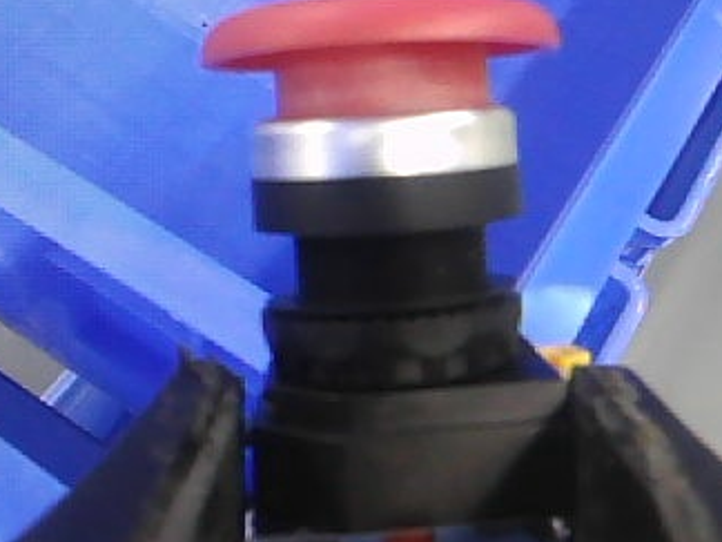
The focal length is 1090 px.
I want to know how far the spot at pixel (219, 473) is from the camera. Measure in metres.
about 0.103 metres
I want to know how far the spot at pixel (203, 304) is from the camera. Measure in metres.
about 0.224 metres
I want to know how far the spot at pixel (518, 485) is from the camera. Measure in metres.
about 0.111 metres
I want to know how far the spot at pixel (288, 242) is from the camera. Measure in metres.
about 0.418 metres
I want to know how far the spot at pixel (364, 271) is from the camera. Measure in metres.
about 0.111 metres
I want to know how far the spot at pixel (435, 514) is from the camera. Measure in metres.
about 0.111 metres
